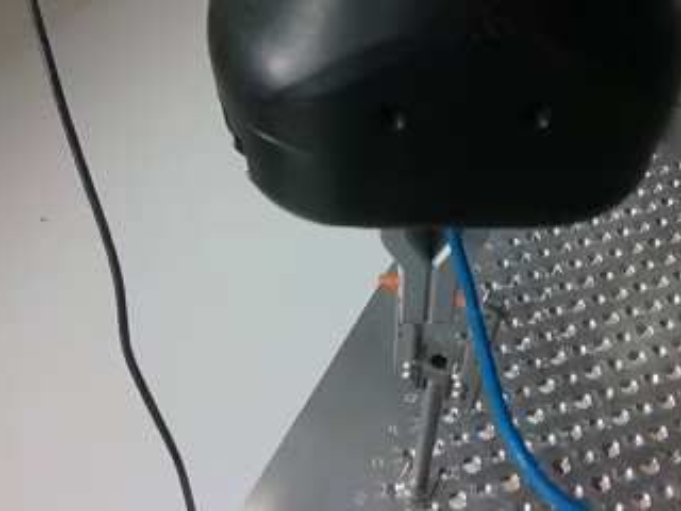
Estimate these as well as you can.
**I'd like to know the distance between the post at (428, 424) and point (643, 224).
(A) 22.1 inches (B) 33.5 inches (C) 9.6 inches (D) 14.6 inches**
C

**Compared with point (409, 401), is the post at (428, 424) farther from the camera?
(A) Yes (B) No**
B

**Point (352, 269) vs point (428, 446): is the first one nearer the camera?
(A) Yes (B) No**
B

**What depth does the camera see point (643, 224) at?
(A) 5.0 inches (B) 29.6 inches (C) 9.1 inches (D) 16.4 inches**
D

